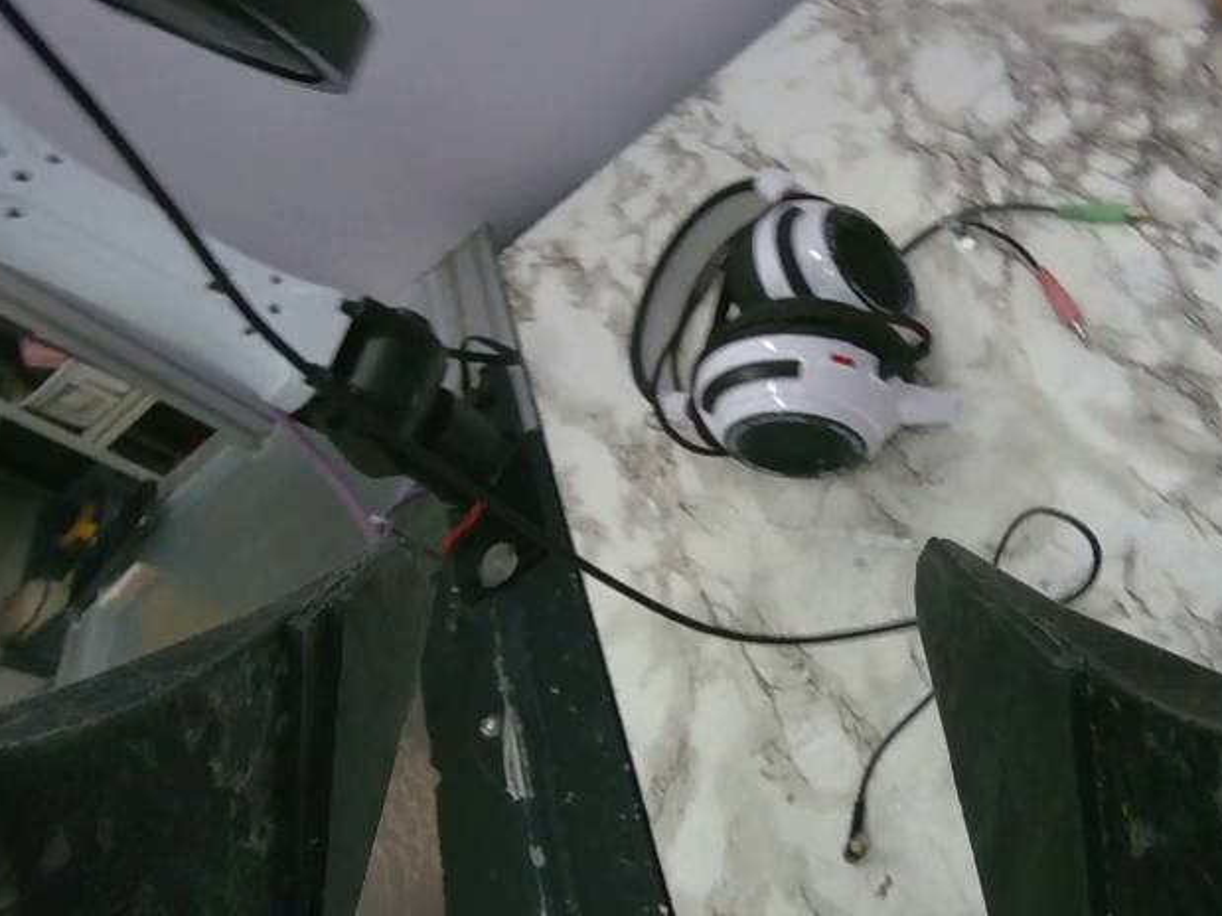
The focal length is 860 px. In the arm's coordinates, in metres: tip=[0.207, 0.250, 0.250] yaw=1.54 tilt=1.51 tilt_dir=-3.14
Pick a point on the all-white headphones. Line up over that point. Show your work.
All-white headphones: at (796, 397)
Spot straight below the gripper: (1021, 823)
Offset right in the picture ≈ -0.039 m
Offset up in the picture ≈ 0.161 m
Picture right, in the arm's axes = (cos(yaw), sin(yaw)) = (cos(1.54), sin(1.54)) = (0.031, 1.000)
Picture up, in the arm's axes = (-sin(yaw), cos(yaw)) = (-1.000, 0.031)
Move = offset right · picture right + offset up · picture up = -0.039 · (0.031, 1.000) + 0.161 · (-1.000, 0.031) = (-0.162, -0.034) m
Goal = tip + move = (0.207, 0.250) + (-0.162, -0.034) = (0.045, 0.216) m
Distance to move = √((-0.162)² + (-0.034)²) = 0.166 m
Already lined up (within 0.02 m)? 0.166 ≥ 0.02, so no
